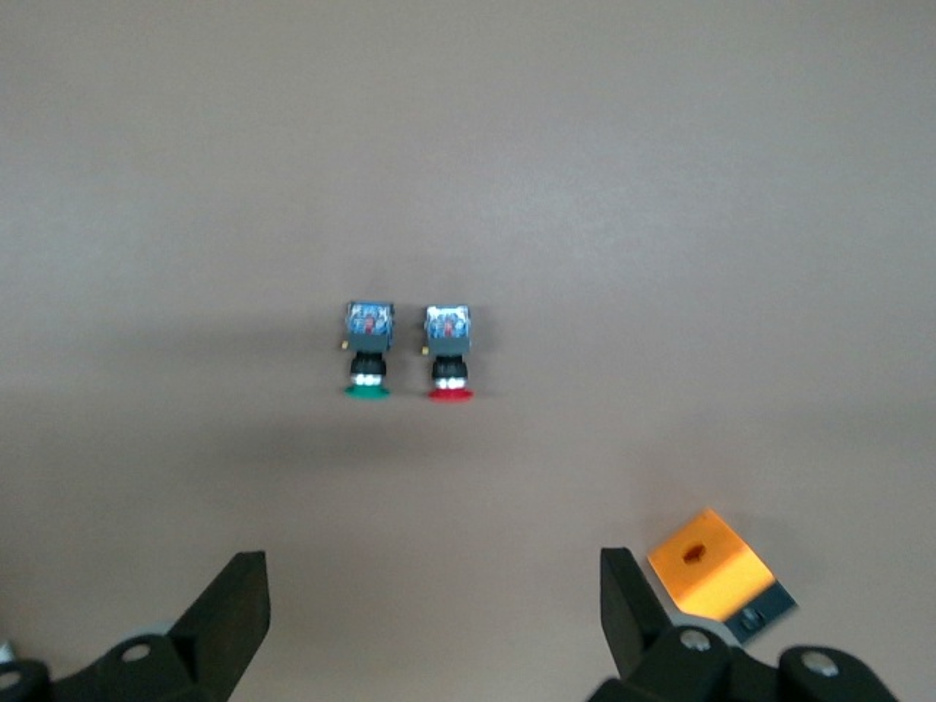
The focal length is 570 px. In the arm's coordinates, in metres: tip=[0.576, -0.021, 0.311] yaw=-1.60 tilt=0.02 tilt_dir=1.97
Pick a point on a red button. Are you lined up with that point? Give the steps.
Red button: at (449, 348)
Spot straight below the gripper: (462, 381)
Error right in the image ~ -0.010 m
Error up in the image ~ 0.028 m
Image right, in the arm's axes = (cos(yaw), sin(yaw)) = (cos(-1.60), sin(-1.60)) = (-0.029, -1.000)
Image up, in the arm's axes = (-sin(yaw), cos(yaw)) = (1.000, -0.029)
Move = error right * image right + error up * image up = -0.010 * (-0.029, -1.000) + 0.028 * (1.000, -0.029) = (0.028, 0.009) m
Target = tip + move = (0.576, -0.021) + (0.028, 0.009) = (0.604, -0.012) m
Distance to move = sqrt(0.028**2 + 0.009**2) = 0.029 m
Lined up (within 0.02 m)? 0.029 >= 0.02, so no
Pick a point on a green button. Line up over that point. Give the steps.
Green button: at (370, 348)
Spot straight below the gripper: (462, 381)
Error right in the image ~ -0.073 m
Error up in the image ~ 0.028 m
Image right, in the arm's axes = (cos(yaw), sin(yaw)) = (cos(-1.60), sin(-1.60)) = (-0.029, -1.000)
Image up, in the arm's axes = (-sin(yaw), cos(yaw)) = (1.000, -0.029)
Move = error right * image right + error up * image up = -0.073 * (-0.029, -1.000) + 0.028 * (1.000, -0.029) = (0.030, 0.072) m
Target = tip + move = (0.576, -0.021) + (0.030, 0.072) = (0.606, 0.051) m
Distance to move = sqrt(0.030**2 + 0.072**2) = 0.078 m
Lined up to begin with (within 0.02 m)? 0.078 >= 0.02, so no
